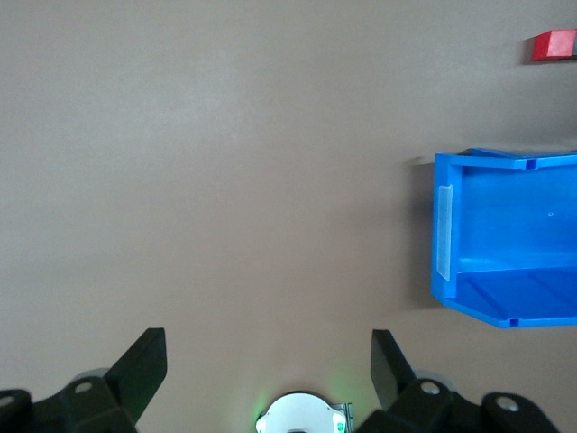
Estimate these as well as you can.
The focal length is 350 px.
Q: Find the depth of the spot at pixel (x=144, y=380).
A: approximately 13.0 centimetres
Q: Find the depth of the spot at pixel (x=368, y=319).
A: approximately 64.2 centimetres
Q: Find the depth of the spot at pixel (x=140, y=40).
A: approximately 53.1 centimetres
